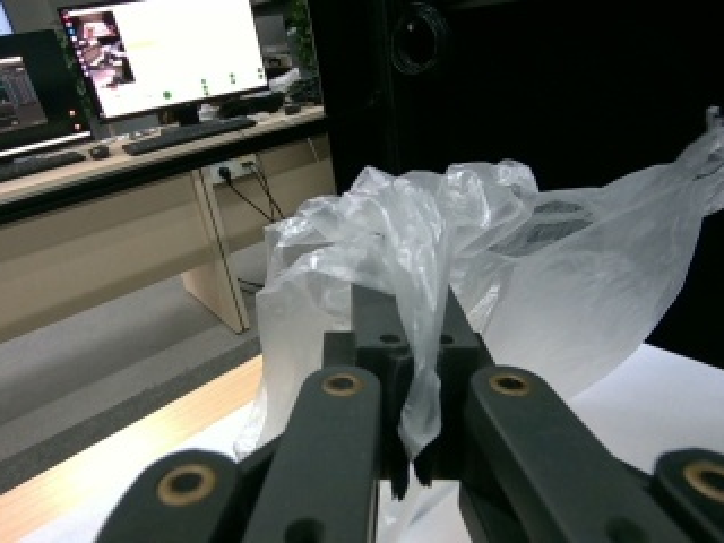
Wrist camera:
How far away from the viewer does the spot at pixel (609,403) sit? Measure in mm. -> Approx. 460 mm
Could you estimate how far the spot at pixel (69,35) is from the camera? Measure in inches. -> Approx. 61.7 in
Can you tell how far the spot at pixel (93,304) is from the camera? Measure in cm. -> Approx. 158.0 cm
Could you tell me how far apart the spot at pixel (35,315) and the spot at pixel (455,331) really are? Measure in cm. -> Approx. 172.6 cm
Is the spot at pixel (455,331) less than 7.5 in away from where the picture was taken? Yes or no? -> Yes
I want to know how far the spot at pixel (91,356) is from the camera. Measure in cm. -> Approx. 198.4 cm
